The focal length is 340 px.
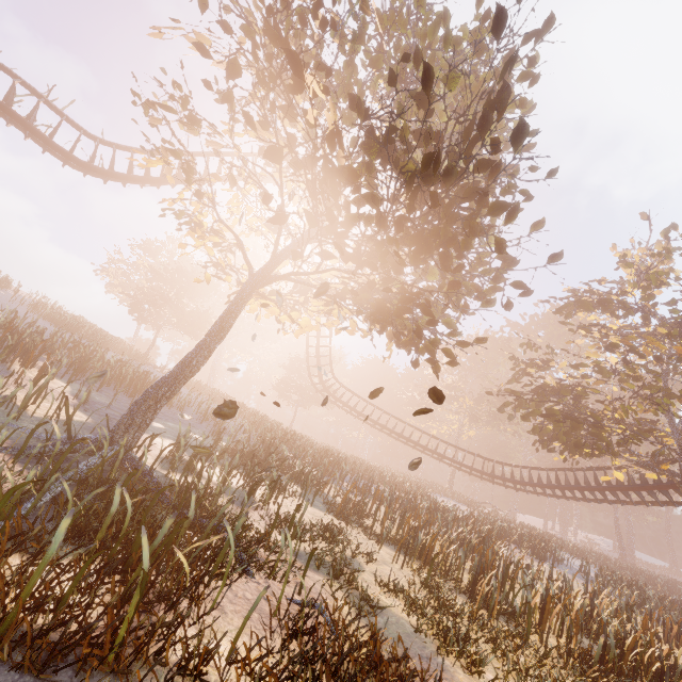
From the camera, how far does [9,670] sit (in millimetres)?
2637

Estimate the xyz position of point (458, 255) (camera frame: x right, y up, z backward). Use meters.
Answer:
(2.38, 1.73, -6.89)

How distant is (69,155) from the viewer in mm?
16000

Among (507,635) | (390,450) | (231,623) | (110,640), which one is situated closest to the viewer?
(110,640)

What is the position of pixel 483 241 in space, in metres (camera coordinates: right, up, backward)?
(3.09, 2.16, -7.40)

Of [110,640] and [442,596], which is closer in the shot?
[110,640]

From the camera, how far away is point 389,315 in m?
10.6

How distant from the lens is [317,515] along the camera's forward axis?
11250mm

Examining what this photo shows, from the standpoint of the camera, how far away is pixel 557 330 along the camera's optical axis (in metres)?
61.6

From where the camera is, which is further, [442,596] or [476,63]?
[476,63]

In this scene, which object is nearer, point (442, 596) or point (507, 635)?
point (507, 635)

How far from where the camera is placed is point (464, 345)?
1061 cm

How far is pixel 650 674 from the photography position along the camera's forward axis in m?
7.86

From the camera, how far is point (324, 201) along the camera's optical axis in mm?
6539

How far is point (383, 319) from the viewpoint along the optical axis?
9938 millimetres

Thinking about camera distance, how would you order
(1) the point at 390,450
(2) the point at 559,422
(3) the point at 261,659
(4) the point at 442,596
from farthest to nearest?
(1) the point at 390,450 > (2) the point at 559,422 > (4) the point at 442,596 > (3) the point at 261,659

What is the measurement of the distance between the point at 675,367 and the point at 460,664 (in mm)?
19296

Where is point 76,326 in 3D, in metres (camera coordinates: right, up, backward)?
(-21.73, 1.18, -27.98)

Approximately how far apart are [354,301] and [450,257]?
11.1 feet

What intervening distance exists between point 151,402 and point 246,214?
27.3 feet

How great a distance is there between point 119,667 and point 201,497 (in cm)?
348

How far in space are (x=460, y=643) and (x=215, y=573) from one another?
176 inches

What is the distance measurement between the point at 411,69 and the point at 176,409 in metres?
16.4
